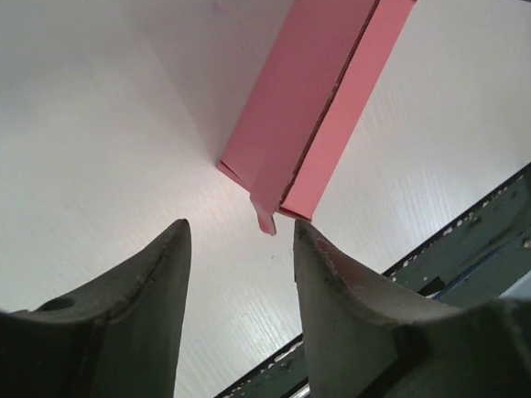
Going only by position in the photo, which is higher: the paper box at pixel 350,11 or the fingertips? The paper box at pixel 350,11
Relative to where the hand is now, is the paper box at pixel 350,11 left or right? Right
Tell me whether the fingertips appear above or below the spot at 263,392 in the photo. Above
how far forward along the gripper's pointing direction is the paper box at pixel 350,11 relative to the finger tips 9.1 centimeters
